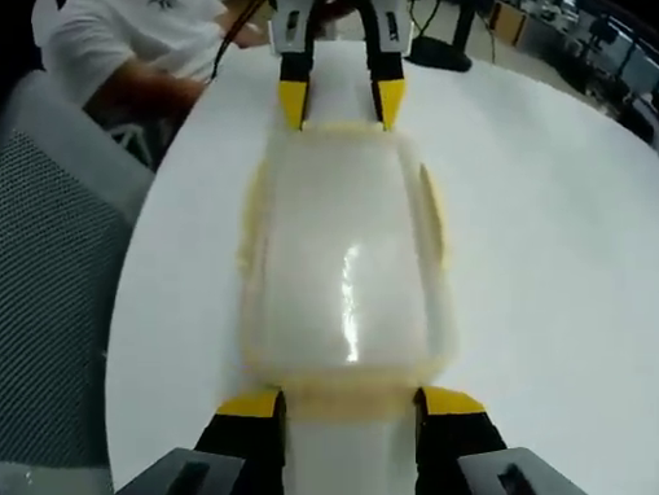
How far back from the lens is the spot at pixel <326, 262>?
14.7 centimetres
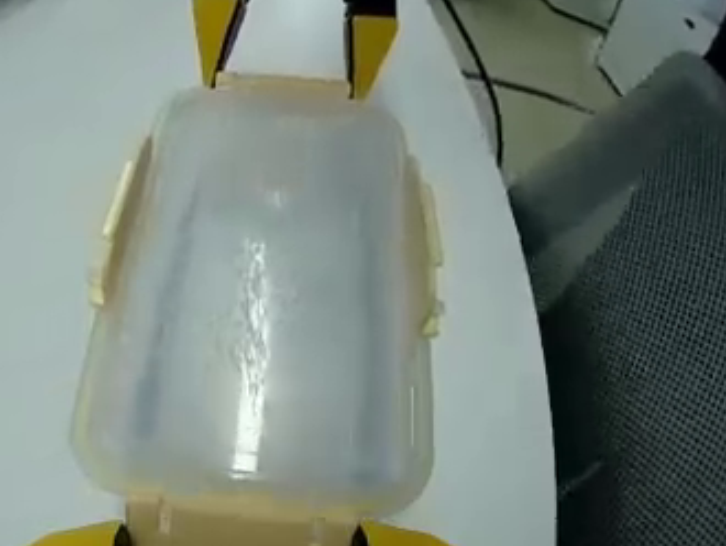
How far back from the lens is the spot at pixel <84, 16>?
37.2 centimetres
